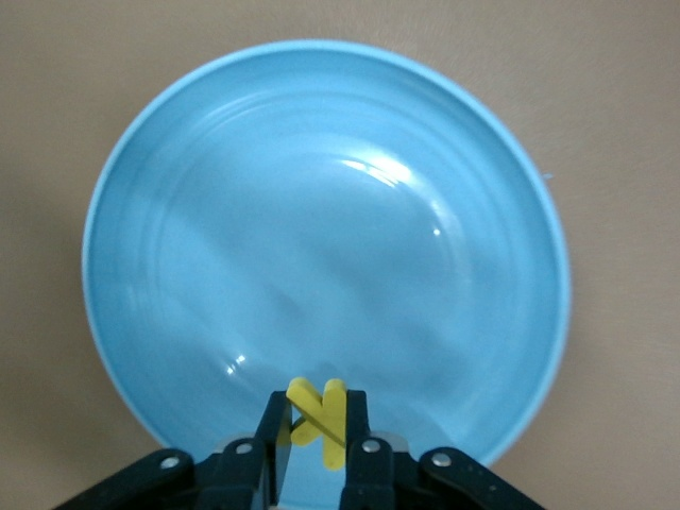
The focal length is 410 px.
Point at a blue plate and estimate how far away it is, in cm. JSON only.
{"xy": [318, 234], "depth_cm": 17.7}
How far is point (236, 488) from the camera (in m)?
0.09
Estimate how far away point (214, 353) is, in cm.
19.5
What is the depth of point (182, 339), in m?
0.19
